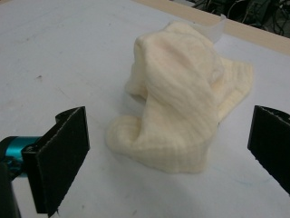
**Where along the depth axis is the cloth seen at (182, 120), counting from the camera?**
~0.161 m

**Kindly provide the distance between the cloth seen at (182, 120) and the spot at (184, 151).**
~0.025 m

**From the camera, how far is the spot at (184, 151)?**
~0.161 m

